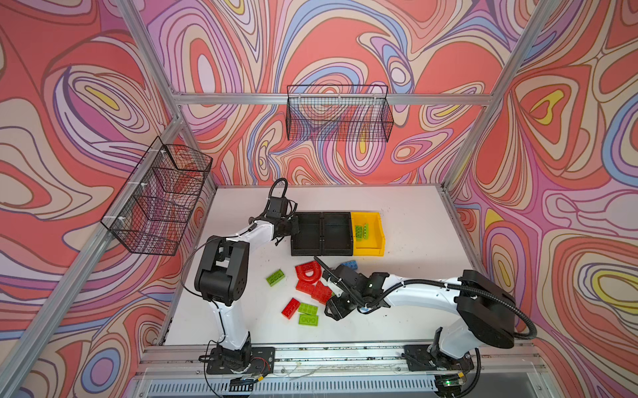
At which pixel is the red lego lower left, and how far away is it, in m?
(293, 304), 0.839 m
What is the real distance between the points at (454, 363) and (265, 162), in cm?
103.4
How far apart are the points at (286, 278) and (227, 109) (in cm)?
70.7
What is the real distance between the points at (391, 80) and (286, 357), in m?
1.03
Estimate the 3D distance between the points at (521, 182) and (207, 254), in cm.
97.2
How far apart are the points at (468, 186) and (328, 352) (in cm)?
92.2
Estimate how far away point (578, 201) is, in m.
0.64
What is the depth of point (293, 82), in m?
0.91
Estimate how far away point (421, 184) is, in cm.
128.6
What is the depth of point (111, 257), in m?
0.66
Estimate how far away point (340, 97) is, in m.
0.91
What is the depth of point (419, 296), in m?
0.52
